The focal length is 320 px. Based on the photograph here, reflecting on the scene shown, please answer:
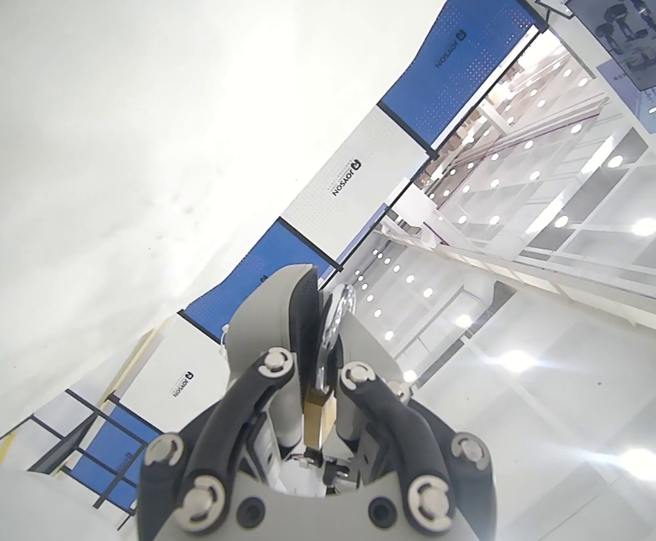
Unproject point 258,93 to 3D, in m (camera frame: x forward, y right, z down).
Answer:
(0.171, -0.037, -0.093)

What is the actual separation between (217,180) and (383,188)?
3.028 meters

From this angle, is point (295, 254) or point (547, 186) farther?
point (547, 186)

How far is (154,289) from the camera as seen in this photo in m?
0.264

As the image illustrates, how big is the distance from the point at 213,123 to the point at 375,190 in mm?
3070

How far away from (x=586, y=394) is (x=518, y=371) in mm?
1543

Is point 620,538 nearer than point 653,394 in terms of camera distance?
Yes

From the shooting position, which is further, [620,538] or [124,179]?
[620,538]

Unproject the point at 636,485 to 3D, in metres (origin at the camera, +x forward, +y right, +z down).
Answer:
(4.198, 4.779, 3.292)

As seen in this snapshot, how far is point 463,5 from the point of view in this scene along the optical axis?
273.4 centimetres

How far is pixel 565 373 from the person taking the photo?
612.8 cm

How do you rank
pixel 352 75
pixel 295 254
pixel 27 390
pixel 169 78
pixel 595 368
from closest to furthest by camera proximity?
1. pixel 169 78
2. pixel 27 390
3. pixel 352 75
4. pixel 295 254
5. pixel 595 368

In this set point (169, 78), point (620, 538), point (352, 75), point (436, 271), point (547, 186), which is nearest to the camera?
point (169, 78)

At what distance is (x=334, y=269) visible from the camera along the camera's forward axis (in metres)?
3.306

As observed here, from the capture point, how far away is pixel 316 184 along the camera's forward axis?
3.133 metres

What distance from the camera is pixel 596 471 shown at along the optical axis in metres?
4.744

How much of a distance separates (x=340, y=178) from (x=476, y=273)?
7.841 metres

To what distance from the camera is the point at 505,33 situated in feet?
9.032

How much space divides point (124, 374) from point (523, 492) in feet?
23.773

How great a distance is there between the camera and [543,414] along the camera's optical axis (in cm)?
603.8

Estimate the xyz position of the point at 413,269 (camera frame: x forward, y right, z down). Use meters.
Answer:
(11.356, 3.075, -0.042)

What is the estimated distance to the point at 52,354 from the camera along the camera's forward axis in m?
0.181
